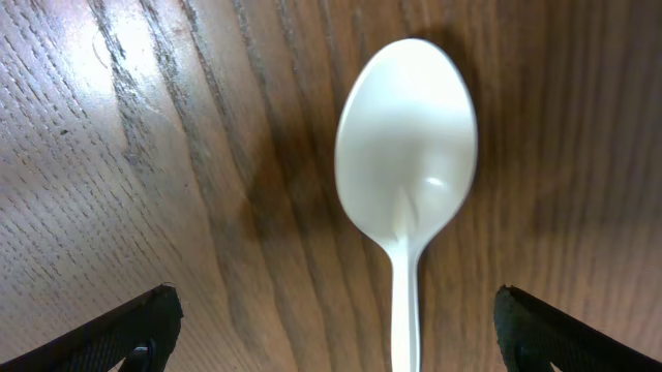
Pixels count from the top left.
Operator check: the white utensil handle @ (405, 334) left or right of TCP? right
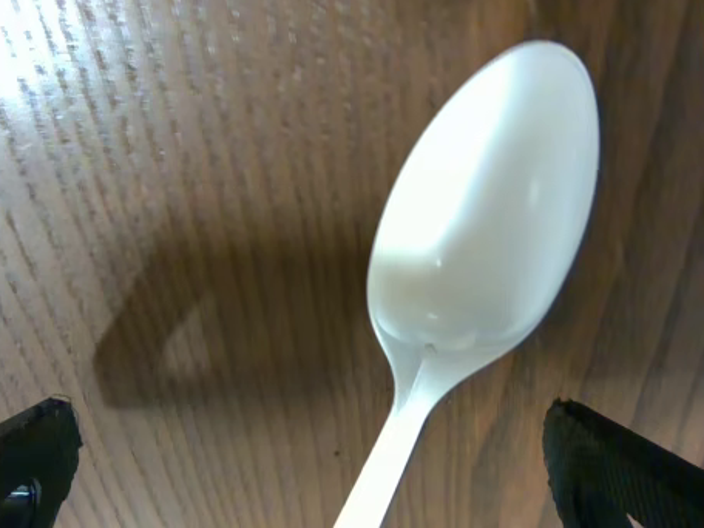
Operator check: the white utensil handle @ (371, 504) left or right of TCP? right
